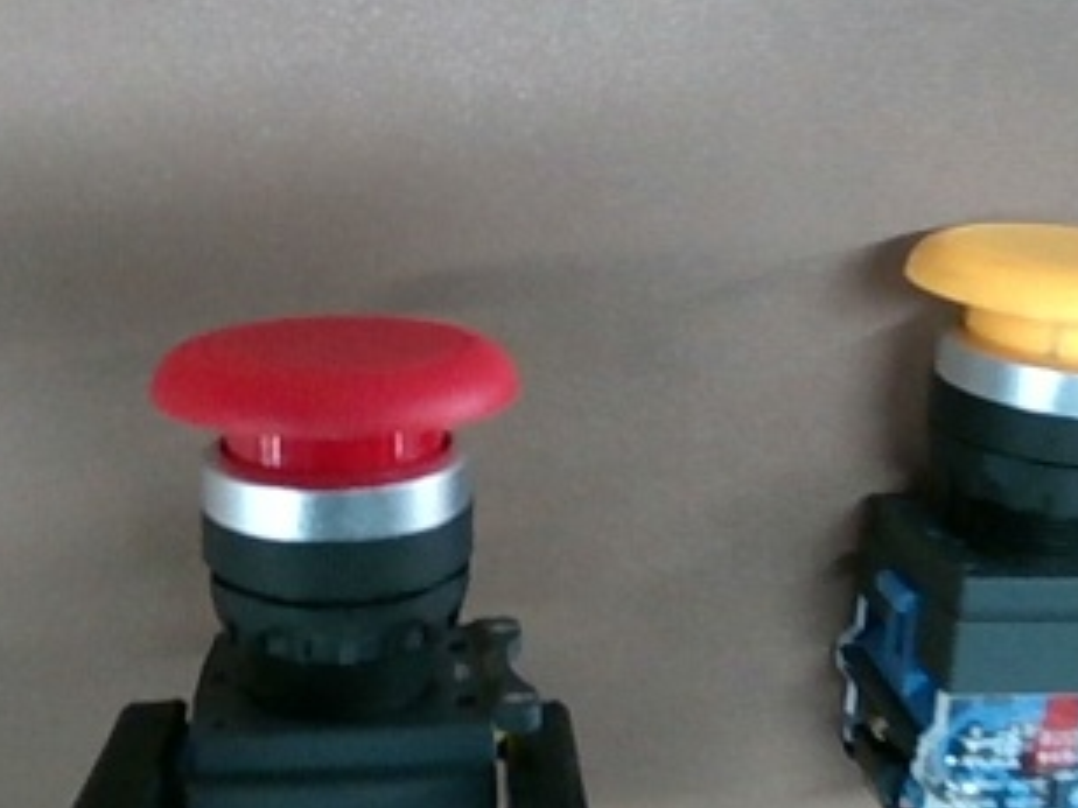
- Tell me the distance between the red button at (320, 400) and the yellow-capped button at (1065, 295). Answer in millimeters. No need to be exact.
- around 88 millimeters
- In this picture, how far from the camera is the yellow-capped button at (1065, 295)? Answer in millimeters. No need to be exact.
- around 157 millimeters
- The red button at (320, 400) is how far from the camera? Answer in millimeters. No need to be exact.
- around 137 millimeters
